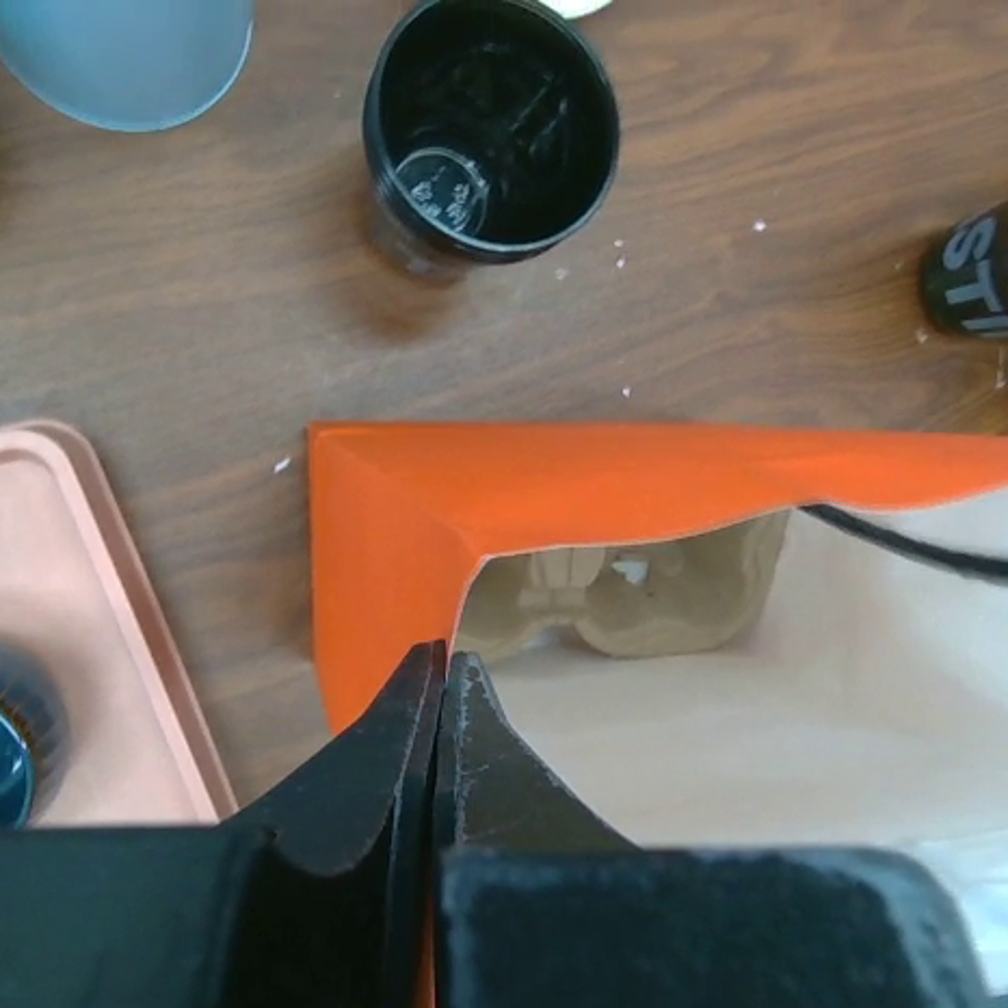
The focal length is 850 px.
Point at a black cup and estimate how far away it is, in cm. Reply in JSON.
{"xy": [492, 117], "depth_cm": 34.9}
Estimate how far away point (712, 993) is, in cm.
3.0
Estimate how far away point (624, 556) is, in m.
0.420
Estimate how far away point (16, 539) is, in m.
0.335
